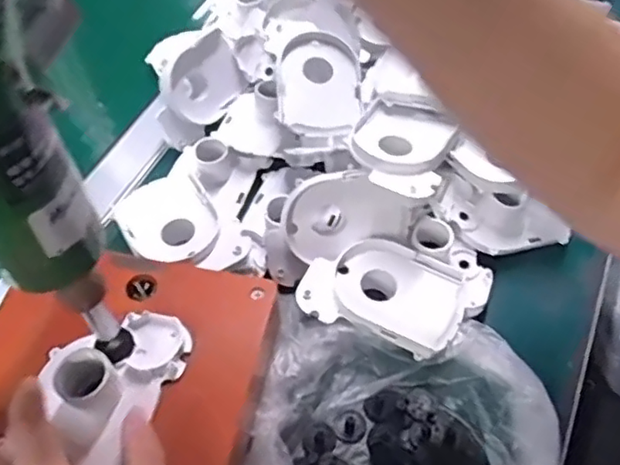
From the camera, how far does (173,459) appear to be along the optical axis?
30.6 cm

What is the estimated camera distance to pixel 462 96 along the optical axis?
0.859ft

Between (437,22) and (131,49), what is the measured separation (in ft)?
3.21

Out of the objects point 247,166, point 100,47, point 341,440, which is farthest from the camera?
point 100,47

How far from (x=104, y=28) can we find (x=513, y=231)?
89.1 centimetres

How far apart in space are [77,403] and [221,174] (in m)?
0.22

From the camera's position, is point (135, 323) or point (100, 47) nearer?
point (135, 323)

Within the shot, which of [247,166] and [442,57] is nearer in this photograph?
[442,57]

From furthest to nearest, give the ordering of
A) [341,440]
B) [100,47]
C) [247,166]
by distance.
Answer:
[100,47], [247,166], [341,440]

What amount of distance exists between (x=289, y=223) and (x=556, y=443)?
0.21 meters

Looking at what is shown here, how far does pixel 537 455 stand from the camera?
1.151 feet

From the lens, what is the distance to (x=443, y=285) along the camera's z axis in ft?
1.35

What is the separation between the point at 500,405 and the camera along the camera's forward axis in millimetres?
367

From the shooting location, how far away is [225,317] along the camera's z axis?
0.35m

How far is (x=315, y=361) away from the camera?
371 millimetres

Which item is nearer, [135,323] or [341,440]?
[135,323]

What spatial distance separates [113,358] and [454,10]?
234mm

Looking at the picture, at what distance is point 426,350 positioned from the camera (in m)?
0.38

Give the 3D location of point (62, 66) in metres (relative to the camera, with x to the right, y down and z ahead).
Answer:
(-0.431, -0.288, 1.088)

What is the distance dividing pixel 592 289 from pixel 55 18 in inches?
14.44

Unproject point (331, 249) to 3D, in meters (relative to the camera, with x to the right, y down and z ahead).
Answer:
(0.015, 0.011, 0.427)

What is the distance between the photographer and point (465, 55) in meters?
0.25

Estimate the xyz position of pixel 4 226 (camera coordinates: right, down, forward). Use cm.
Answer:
(-10.6, -0.2, 21.6)
